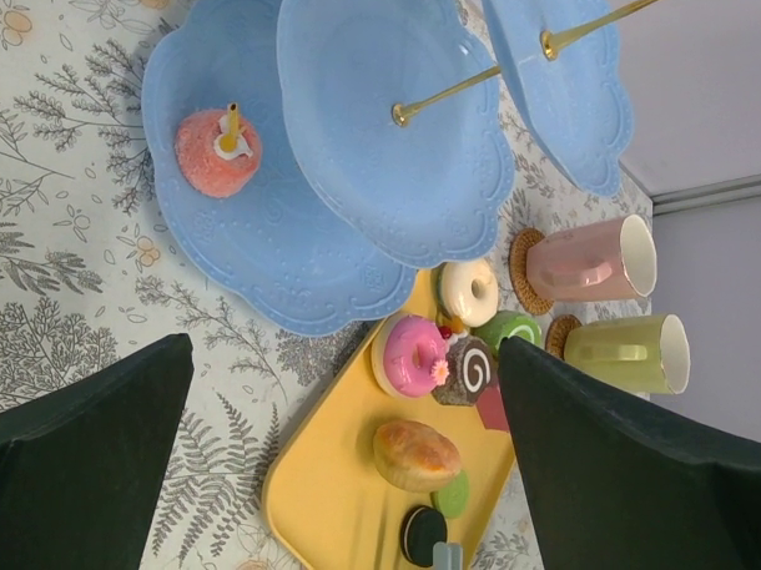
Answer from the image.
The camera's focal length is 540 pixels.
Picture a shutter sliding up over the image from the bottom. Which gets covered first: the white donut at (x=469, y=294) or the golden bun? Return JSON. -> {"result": "the golden bun"}
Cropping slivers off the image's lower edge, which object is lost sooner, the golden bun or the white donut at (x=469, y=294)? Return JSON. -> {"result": "the golden bun"}
